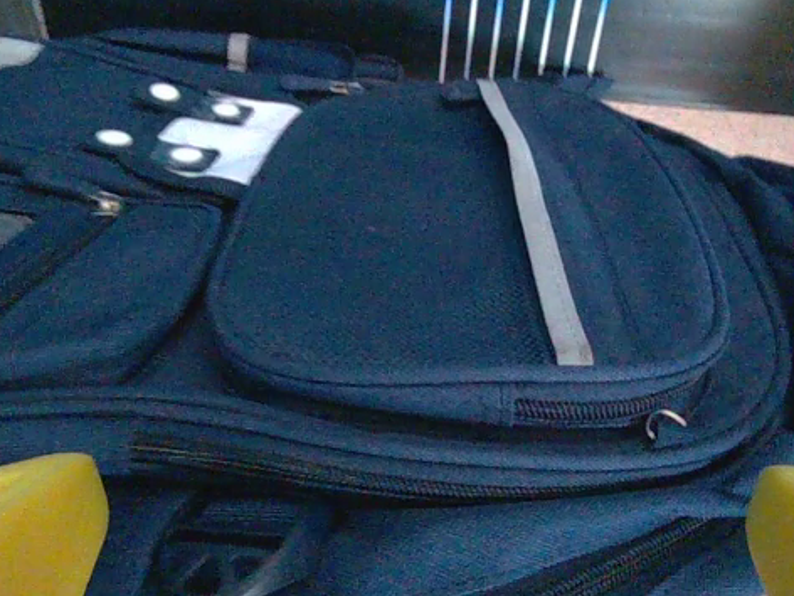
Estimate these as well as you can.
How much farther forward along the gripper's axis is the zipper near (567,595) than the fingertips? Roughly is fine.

3 centimeters

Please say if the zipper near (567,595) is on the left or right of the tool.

right

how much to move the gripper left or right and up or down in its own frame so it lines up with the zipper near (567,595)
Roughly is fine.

3 centimeters right, 7 centimeters down

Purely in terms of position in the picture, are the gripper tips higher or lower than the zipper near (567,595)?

higher

